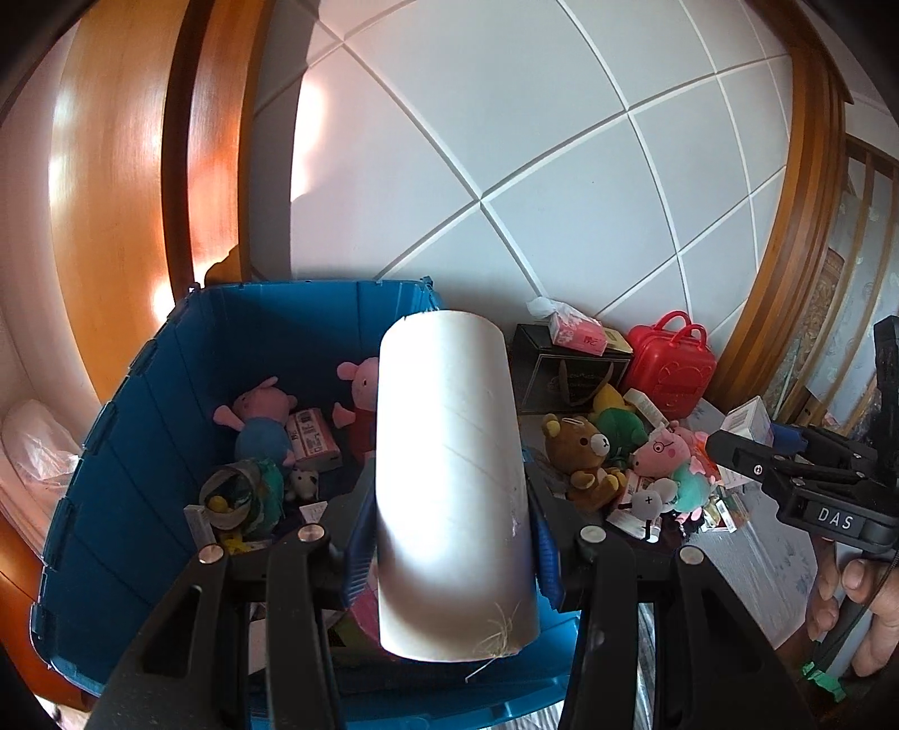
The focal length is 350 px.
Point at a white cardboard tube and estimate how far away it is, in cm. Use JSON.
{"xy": [457, 594], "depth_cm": 7.4}
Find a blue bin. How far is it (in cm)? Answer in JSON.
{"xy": [179, 386], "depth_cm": 35.9}
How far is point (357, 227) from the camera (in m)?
0.584
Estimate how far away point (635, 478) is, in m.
0.581
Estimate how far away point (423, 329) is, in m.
0.108
